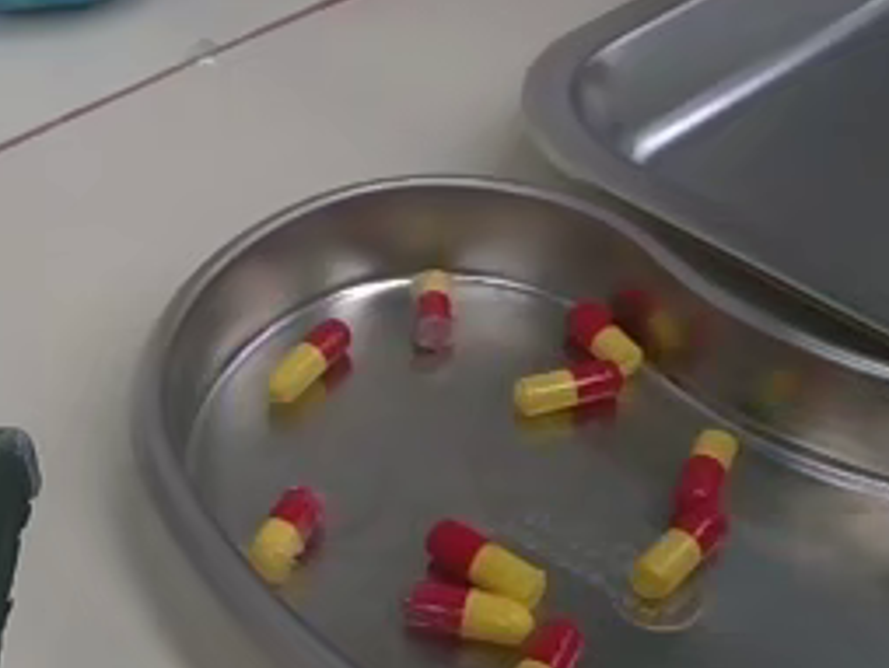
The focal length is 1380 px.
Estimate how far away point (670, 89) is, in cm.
33.4
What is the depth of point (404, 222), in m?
0.279
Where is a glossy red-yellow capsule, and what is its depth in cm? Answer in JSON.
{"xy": [439, 610], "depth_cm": 21.8}
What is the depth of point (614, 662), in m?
0.216
